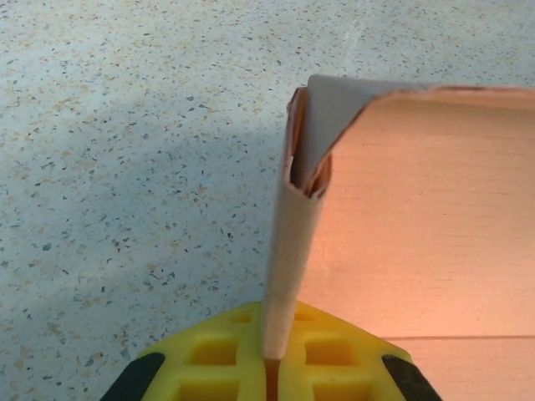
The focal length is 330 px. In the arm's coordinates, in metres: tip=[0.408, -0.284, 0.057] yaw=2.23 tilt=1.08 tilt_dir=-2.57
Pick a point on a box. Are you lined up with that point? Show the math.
Box: at (288, 267)
Spot straight below the gripper: (271, 319)
Offset right in the image ≈ -0.006 m (as if seen from straight overhead; perspective puts the point's pixel right of the landing spot)
Offset up in the image ≈ -0.004 m
Image right, in the arm's axes = (cos(yaw), sin(yaw)) = (cos(2.23), sin(2.23)) = (-0.612, 0.790)
Image up, in the arm's axes = (-sin(yaw), cos(yaw)) = (-0.790, -0.612)
Move = offset right * image right + offset up * image up = -0.006 * (-0.612, 0.790) + (-0.004) * (-0.790, -0.612) = (0.007, -0.002) m
New position = tip + move = (0.408, -0.284) + (0.007, -0.002) = (0.415, -0.286) m
Length of the move = sqrt(0.007^2 + (-0.002)^2) = 0.007 m
Lined up (within 0.02 m)? 0.007 < 0.02, so yes
